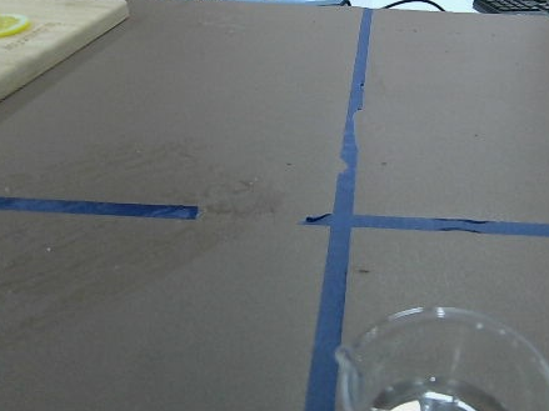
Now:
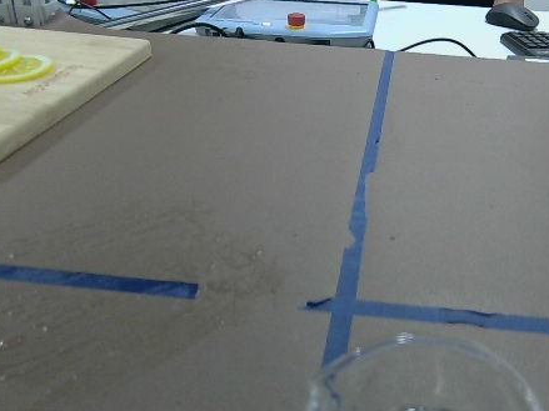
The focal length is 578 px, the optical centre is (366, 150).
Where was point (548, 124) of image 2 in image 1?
[526, 66]
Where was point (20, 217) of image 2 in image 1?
[12, 157]
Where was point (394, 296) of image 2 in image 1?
[389, 211]
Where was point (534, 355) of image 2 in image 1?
[526, 253]
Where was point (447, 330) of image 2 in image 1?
[442, 236]
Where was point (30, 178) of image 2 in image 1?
[18, 123]
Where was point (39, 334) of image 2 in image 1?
[43, 253]
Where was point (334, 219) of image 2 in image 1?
[326, 149]
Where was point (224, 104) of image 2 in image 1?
[207, 56]
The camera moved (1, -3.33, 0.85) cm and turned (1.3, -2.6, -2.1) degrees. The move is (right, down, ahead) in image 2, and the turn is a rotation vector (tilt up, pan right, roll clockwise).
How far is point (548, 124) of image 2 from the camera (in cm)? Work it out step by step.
In image 1: (526, 66)
Lens distortion: small
With the camera's turn undone = (526, 66) rotated by (-1.3, 2.6, 2.1) degrees = (557, 85)
Shift in y = 85 − 124 = -39 px
Pixels from centre = 85 − 150 = -65 px
Depth = (focal length × move down − pixels from centre × move ahead) ÷ shift = (578 × (-3.33) − (-65) × 0.85) ÷ (-39) = (-1924.74 − (-55.25)) ÷ (-39) = -1869.49 ÷ (-39) = 47.9 cm
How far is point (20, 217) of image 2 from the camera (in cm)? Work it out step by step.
In image 1: (12, 157)
Lens distortion: small
With the camera's turn undone = (12, 157) rotated by (-1.3, 2.6, 2.1) degrees = (47, 158)
Shift in y = 158 − 217 = -59 px
Pixels from centre = 158 − 150 = 8 px
Depth = (focal length × move down − pixels from centre × move ahead) ÷ shift = (578 × (-3.33) − 8 × 0.85) ÷ (-59) = (-1924.74 − 6.8) ÷ (-59) = -1931.54 ÷ (-59) = 32.7 cm
